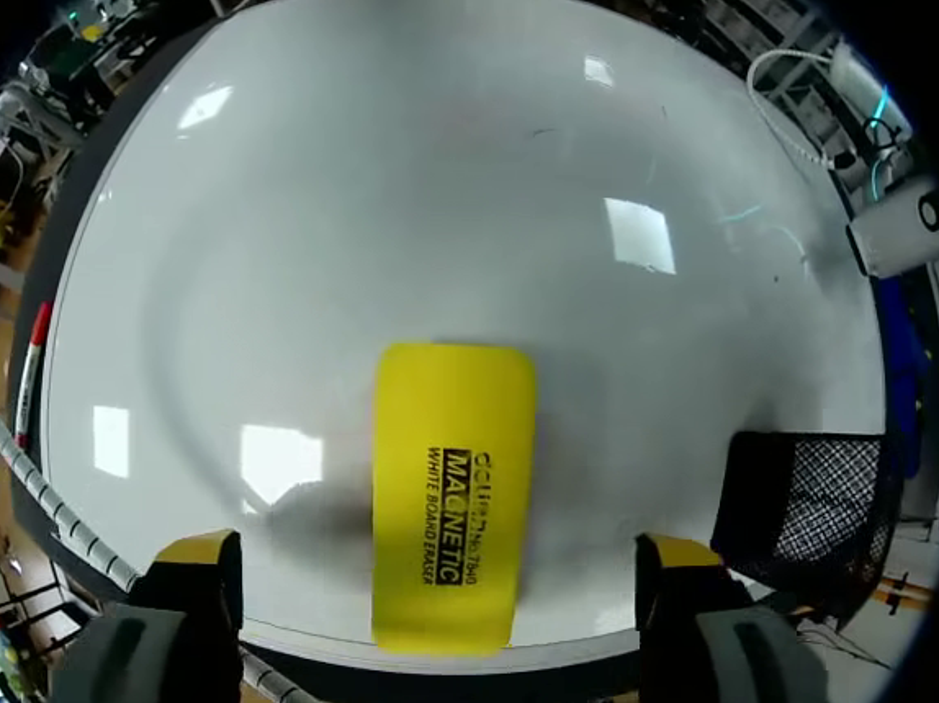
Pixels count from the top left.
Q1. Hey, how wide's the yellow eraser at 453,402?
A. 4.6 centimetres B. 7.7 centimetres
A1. A.

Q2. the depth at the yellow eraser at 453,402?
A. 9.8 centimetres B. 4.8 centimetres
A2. A.

